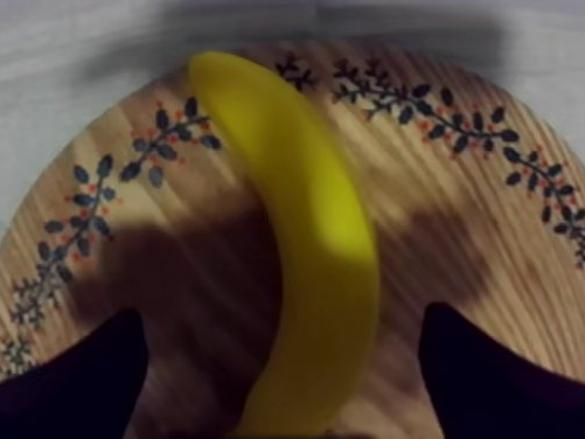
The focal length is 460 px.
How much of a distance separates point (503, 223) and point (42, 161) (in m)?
0.18

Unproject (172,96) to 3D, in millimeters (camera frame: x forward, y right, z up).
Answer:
(150, -42, 43)

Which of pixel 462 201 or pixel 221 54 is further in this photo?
pixel 462 201

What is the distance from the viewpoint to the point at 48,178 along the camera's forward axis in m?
0.15

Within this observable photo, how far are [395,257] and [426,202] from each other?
0.077ft

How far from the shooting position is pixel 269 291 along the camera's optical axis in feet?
0.54

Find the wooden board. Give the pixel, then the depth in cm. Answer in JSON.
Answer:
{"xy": [481, 210], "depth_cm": 16.4}

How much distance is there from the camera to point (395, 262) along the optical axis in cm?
16.6

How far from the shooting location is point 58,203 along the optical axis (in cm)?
15.0

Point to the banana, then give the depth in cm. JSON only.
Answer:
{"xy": [322, 257], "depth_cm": 13.2}

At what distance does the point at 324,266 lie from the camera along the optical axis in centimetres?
13.3

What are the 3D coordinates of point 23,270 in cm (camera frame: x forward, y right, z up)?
(15.1, -10.2, -1.9)

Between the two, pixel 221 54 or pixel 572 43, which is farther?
pixel 572 43

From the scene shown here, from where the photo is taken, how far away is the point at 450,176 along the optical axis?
0.16 meters

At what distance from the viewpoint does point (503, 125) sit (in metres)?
0.16

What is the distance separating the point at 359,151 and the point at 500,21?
85mm

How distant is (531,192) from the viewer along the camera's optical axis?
16.2 cm

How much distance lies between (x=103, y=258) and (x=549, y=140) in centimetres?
17.7
